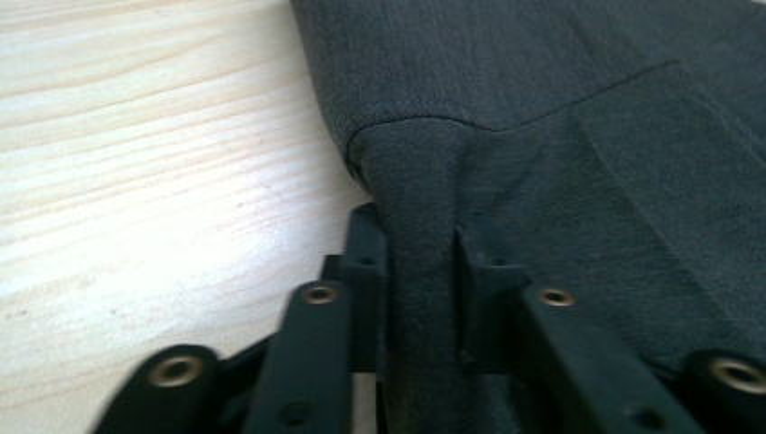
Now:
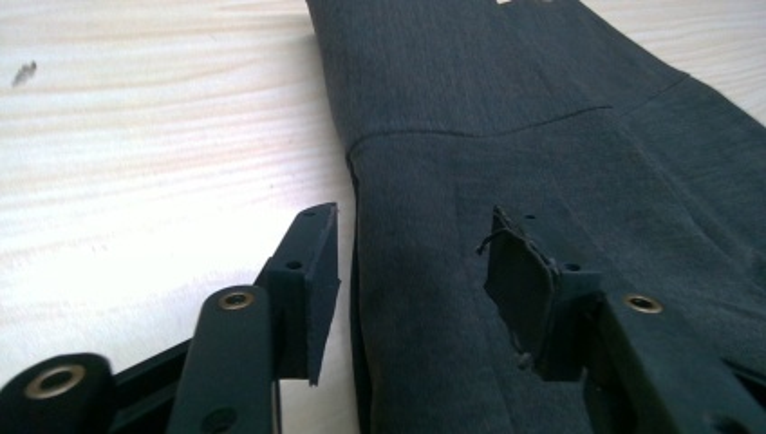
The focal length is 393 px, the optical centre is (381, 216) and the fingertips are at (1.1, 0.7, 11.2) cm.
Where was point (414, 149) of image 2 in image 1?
[436, 139]
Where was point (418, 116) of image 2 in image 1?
[433, 94]
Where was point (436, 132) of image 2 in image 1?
[456, 119]
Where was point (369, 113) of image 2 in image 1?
[364, 90]
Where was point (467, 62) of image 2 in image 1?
[481, 18]
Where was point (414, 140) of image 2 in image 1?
[433, 127]
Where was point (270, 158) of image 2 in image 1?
[237, 166]
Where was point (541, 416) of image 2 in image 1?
out of view
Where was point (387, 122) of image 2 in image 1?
[392, 102]
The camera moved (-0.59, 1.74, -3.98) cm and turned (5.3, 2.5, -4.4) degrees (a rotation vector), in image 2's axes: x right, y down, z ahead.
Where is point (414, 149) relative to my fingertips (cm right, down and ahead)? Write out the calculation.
Same point in image 1: (436, 139)
Lens distortion: small
With the camera's turn undone = (436, 139) rotated by (-5.3, -2.5, 4.4) degrees = (422, 180)
Shift in y = 180 - 149 = 31 px
Pixels from centre = 180 - 216 = -36 px
Depth = (focal length * move down - pixels from centre * move ahead) / shift = (393 * 1.74 - (-36) * (-3.98)) / 31 = (683.82 - 143.28) / 31 = 540.54 / 31 = 17.4 cm
Right of the camera = (x - centre x) * depth / focal length = (414 - 381) * 17.4 / 393 = 1.5 cm
Down from the camera = (y - centre y) * depth / focal length = (149 - 216) * 17.4 / 393 = -3.0 cm
Offset = (right, down, depth) - fingertips = (1.5, -3.0, 17.4) - (1.1, 0.7, 11.2) = (0.4, -3.7, 6.2) cm
If I closed now, would that point be between the fingertips? no
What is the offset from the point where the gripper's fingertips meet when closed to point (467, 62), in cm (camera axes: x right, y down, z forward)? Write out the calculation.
Same point in image 1: (481, 18)
Lens distortion: small
With the camera's turn undone = (481, 18) rotated by (-5.3, -2.5, 4.4) degrees = (472, 70)
Shift in y = 70 - 62 = 8 px, too small to triangulate
Depth by eye: about 22.5 cm
Right of the camera = (x - centre x) * depth / focal length = (467 - 381) * 22.5 / 393 = 4.9 cm
Down from the camera = (y - centre y) * depth / focal length = (62 - 216) * 22.5 / 393 = -8.8 cm
Offset = (right, down, depth) - fingertips = (4.9, -8.8, 22.5) - (1.1, 0.7, 11.2) = (3.8, -9.5, 11.3) cm
If I closed now, would that point be between the fingertips? no
